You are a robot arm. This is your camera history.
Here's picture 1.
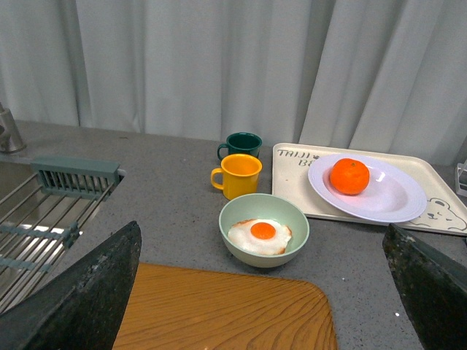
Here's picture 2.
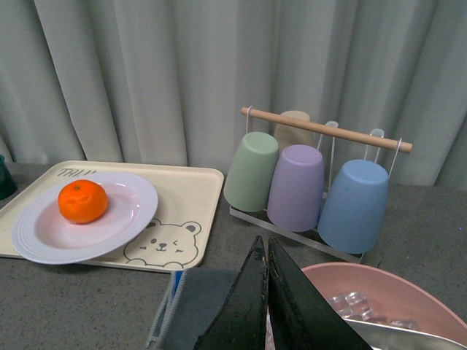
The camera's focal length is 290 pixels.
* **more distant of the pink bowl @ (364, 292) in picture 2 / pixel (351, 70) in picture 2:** pixel (351, 70) in picture 2
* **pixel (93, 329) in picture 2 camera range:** 35 centimetres
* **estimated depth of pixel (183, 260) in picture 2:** 43 centimetres
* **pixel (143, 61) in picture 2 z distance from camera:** 50 centimetres
